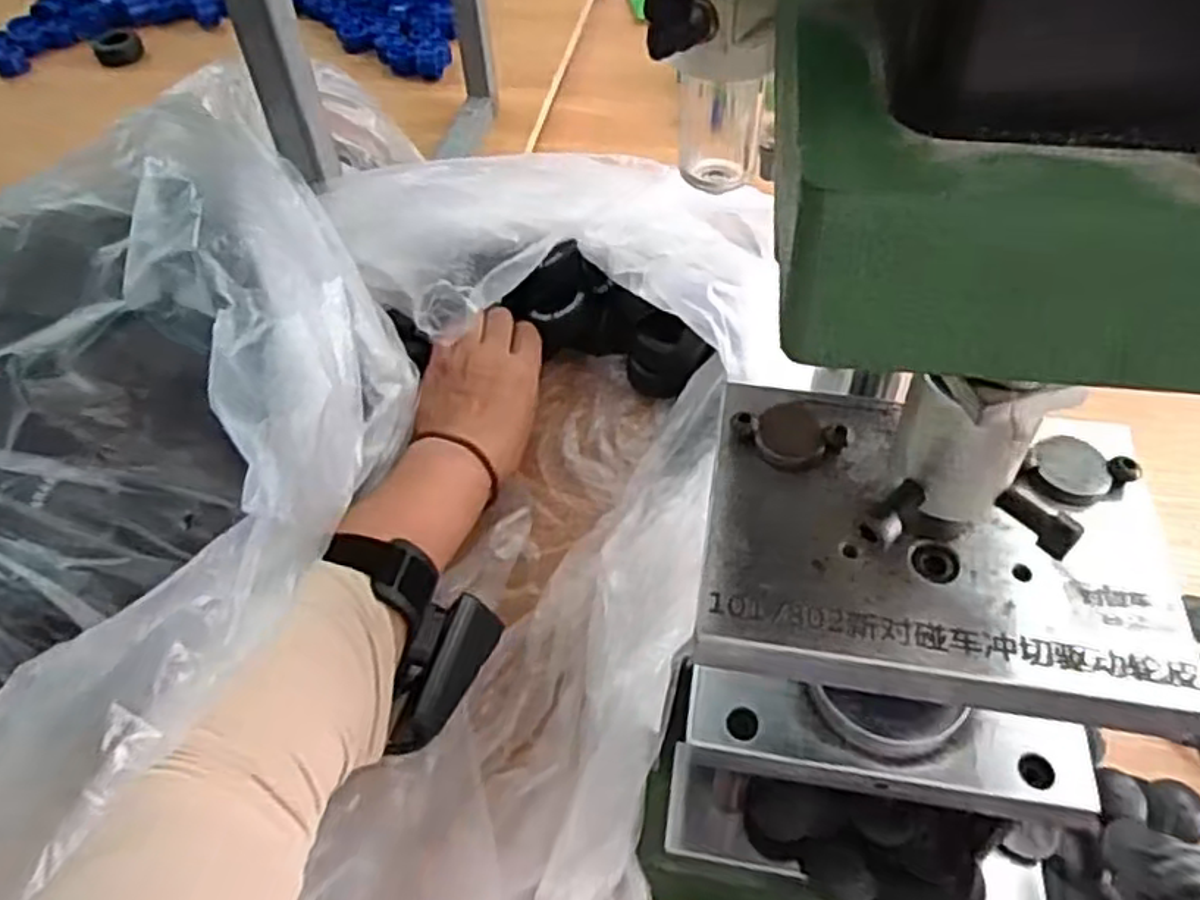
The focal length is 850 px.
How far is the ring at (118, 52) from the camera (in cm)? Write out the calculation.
Edges: (91, 49), (145, 49)
Physical size: about 7.0 cm
Size in pixels = 145 - 91 = 54 px
Distance from the camera = focal length * physical size / size in pixels = 850 * 7.0 / 54 = 110.2 cm
